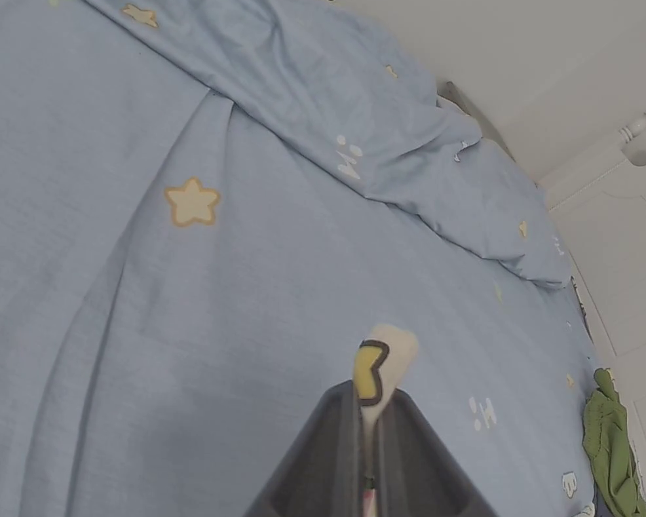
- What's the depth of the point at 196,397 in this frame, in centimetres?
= 15.5
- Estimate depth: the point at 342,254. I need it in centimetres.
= 27.3
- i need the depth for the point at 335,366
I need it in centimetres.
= 21.6
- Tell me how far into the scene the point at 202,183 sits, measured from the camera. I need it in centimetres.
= 21.5
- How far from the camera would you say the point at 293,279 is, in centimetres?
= 22.9
